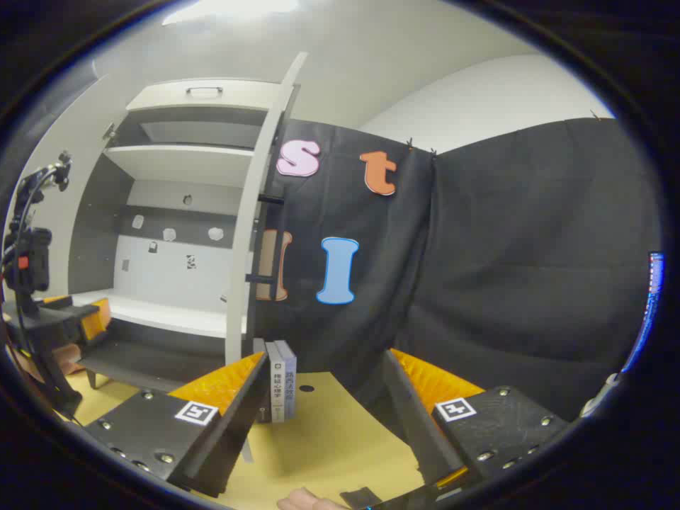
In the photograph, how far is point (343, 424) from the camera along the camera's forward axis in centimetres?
49.9

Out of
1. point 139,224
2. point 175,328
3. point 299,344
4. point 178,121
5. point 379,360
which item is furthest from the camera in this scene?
point 379,360

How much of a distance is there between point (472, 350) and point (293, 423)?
72.5 cm

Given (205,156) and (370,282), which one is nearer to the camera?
(205,156)

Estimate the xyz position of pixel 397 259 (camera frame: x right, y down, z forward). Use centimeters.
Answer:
(26.0, 2.3, 101.1)

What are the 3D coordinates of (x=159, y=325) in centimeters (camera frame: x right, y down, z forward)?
(-36.8, 16.3, 33.6)

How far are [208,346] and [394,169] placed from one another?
1.175 metres

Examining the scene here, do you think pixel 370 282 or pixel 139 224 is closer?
pixel 139 224

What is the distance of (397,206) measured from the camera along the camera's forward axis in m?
1.044

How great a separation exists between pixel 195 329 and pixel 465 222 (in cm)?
106.7

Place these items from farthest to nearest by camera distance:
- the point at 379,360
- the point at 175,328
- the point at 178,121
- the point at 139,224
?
the point at 379,360
the point at 139,224
the point at 178,121
the point at 175,328

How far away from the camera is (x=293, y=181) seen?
91.3 centimetres

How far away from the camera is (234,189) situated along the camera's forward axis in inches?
26.48

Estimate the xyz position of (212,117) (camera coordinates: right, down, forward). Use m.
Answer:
(-0.346, -0.443, 0.450)

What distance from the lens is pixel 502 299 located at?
681 millimetres

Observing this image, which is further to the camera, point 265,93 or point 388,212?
point 388,212

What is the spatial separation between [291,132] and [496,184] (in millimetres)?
978

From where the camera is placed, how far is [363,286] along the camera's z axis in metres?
0.985

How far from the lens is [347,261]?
960 mm

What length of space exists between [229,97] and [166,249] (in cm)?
55.5

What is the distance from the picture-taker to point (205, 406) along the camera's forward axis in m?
0.061

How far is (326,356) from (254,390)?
92.5 cm

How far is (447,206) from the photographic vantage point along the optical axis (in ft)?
3.352
